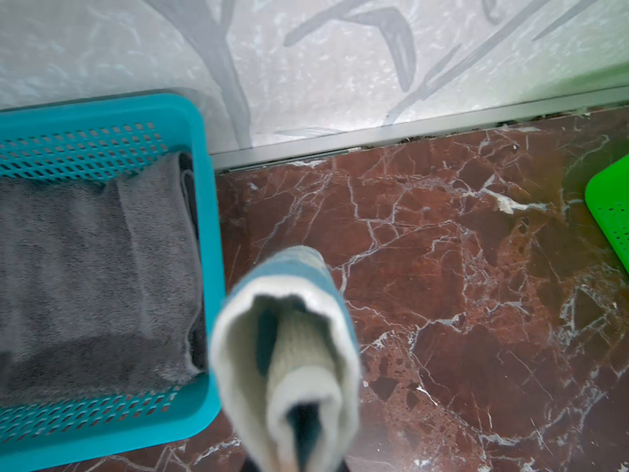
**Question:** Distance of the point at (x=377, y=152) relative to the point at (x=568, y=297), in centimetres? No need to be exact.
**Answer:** 29 cm.

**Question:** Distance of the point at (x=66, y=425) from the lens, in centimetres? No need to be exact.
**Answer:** 19 cm.

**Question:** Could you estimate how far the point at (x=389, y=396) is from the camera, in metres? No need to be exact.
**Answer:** 0.30 m.

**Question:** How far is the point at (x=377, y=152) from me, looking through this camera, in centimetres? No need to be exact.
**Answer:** 36 cm.

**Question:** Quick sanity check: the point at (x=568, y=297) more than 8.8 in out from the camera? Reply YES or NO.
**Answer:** YES.

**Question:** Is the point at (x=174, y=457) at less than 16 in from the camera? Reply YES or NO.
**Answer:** YES.

